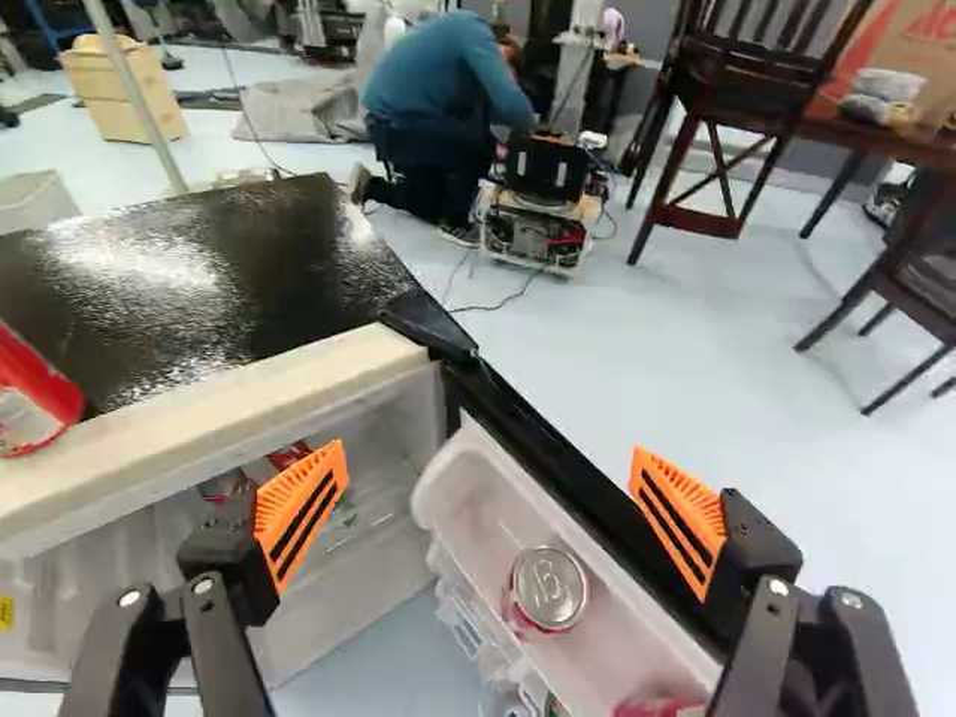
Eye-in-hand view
[request] Is the can at pixel (548, 590)'s width bigger than 3 centimetres? Write 1 for yes and 0 for no.
[reply] 1
[request] Which sits in front relative to the camera, the person at pixel (441, 112) or the can at pixel (548, 590)? Use a full sentence.
[reply] Comparing how far the person at pixel (441, 112) and the can at pixel (548, 590) are from the camera, the nearer is the can.
